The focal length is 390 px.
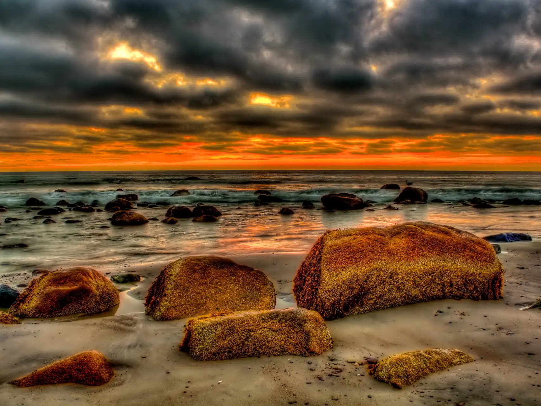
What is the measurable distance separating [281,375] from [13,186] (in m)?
55.4

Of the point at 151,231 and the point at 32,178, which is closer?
the point at 151,231

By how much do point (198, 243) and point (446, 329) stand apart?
7769 mm

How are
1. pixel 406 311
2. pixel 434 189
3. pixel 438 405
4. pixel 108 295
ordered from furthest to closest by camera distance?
1. pixel 434 189
2. pixel 108 295
3. pixel 406 311
4. pixel 438 405

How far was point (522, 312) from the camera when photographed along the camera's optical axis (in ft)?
14.7

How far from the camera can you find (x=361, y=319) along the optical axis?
4.41 metres

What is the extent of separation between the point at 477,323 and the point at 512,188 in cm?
4328

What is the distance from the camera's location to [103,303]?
525 cm

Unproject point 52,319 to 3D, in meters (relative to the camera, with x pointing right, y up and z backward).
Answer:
(-2.69, -1.44, -4.78)

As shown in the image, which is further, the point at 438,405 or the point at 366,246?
the point at 366,246

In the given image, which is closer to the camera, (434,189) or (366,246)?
(366,246)

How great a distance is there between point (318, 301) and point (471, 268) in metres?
2.04

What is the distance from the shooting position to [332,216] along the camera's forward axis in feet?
58.0

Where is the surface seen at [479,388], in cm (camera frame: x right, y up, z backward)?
(158, -140, -293)

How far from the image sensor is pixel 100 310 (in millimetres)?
5157

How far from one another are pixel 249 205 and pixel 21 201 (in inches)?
707

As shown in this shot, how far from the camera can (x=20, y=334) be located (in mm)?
4128

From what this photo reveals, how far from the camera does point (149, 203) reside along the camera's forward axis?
2529 cm

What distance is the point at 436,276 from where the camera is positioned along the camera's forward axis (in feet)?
15.8

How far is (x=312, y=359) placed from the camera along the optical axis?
3.46 metres

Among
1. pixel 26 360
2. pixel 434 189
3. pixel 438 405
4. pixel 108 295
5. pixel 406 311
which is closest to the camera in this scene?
pixel 438 405

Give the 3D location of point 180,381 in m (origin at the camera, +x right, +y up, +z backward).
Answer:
(-0.74, -1.46, -3.18)

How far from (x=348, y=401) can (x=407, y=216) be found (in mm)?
15723
